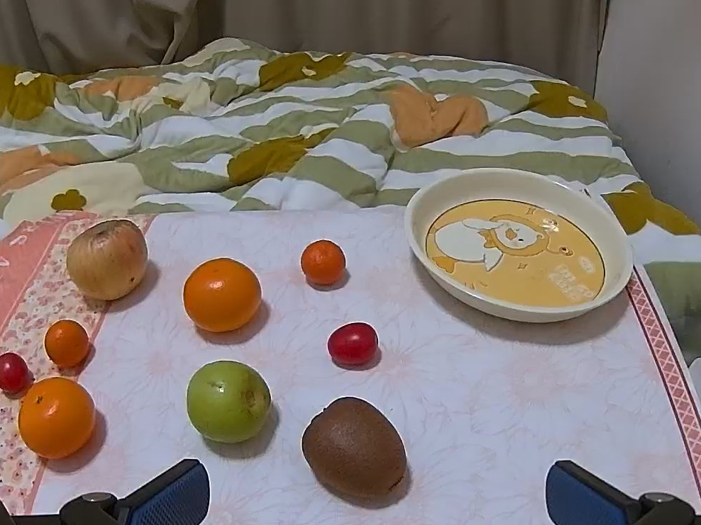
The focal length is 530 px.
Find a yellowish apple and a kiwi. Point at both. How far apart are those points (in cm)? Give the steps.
Yellowish apple: at (108, 257), depth: about 39.0 cm
Kiwi: at (356, 450), depth: about 29.8 cm
Difference across the image: about 24.3 cm
Depth difference = 39.0 - 29.8 = 9.2 cm
Distance = sqrt(difference across the image^2 + depth difference^2) = sqrt(24.3^2 + 9.2^2) = 26.0 cm
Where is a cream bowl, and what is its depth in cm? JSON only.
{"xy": [615, 243], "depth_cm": 44.3}
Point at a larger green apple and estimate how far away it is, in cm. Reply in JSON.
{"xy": [228, 409], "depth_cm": 31.0}
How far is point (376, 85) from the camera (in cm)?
112.2
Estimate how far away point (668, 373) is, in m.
0.366
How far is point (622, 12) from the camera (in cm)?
109.1
